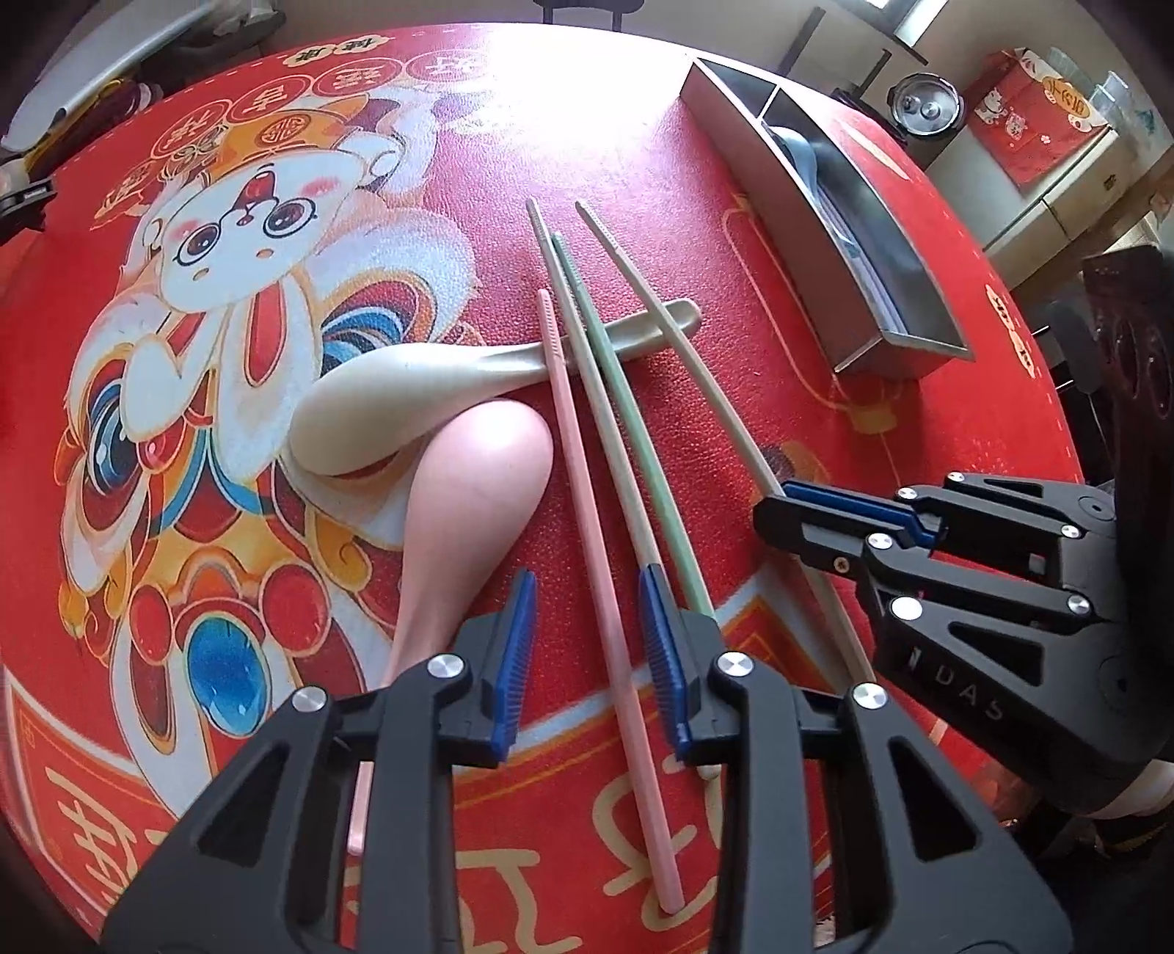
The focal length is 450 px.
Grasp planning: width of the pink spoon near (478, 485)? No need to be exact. Approximately 3 cm.
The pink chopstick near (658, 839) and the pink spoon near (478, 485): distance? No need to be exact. Approximately 13 cm.
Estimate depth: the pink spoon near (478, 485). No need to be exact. Approximately 12 cm.
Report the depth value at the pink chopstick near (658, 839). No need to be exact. Approximately 11 cm.
